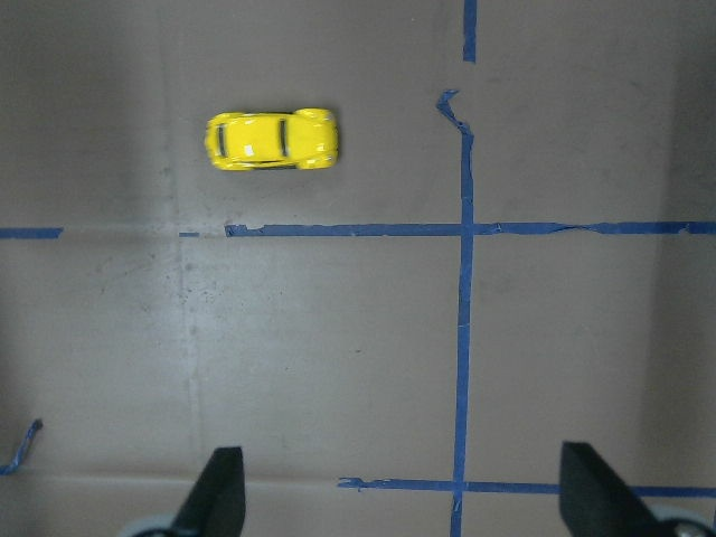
The estimated distance from the surface at (116, 285) to the surface at (417, 328) is 275 mm.
From where the picture was taken, the surface at (63, 66) is about 437 mm away.
The distance from the camera to the surface at (417, 328) comes out to 459 mm.
Straight-line distance, the surface at (545, 324) to the surface at (282, 53): 320 mm.
The range from the camera to the surface at (148, 500) is 509 mm.
The distance between the lens and the surface at (163, 173) is 449 mm.
Measured point to point, the surface at (163, 173) and the surface at (63, 66) are 122 mm apart.
